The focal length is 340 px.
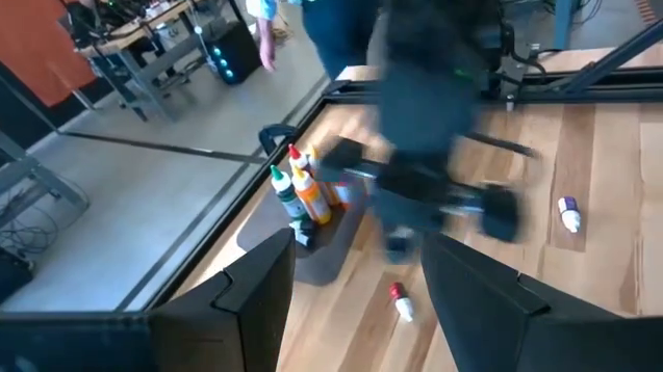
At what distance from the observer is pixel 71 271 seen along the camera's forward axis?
2170 millimetres

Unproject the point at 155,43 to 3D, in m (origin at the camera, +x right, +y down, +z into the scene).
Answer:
(-1.681, -1.367, 3.214)

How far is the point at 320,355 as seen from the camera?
41.0 cm

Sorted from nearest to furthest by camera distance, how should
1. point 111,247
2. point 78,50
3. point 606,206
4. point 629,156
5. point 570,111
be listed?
point 606,206
point 629,156
point 570,111
point 111,247
point 78,50

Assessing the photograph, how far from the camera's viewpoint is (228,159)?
2548 millimetres

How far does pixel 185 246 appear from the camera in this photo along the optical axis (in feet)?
6.473

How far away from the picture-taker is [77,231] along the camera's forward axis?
8.190 ft

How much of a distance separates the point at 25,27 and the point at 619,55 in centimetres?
490.6

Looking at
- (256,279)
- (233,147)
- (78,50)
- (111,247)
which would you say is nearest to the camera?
(256,279)

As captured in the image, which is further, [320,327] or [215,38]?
[215,38]

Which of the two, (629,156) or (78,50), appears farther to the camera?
(78,50)

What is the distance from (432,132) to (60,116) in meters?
5.026

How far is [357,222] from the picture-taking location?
0.536 metres

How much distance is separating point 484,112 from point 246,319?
68.2cm

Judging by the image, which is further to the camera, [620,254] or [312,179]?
[312,179]

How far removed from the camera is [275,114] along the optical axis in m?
2.831

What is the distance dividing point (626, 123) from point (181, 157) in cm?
284.5

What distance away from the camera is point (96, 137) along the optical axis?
12.370ft

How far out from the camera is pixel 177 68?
358.4 centimetres

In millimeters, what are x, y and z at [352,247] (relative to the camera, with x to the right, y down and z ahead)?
(32, 95, 515)

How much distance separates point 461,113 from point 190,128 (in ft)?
10.835

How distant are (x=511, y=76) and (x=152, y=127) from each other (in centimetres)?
359.0

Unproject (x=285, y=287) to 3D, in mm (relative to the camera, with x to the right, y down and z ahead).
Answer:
(-13, 28, 93)
